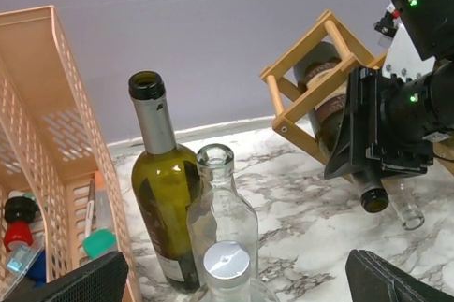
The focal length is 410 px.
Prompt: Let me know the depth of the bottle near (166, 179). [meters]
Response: 0.386

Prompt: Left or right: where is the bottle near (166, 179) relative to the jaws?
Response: left

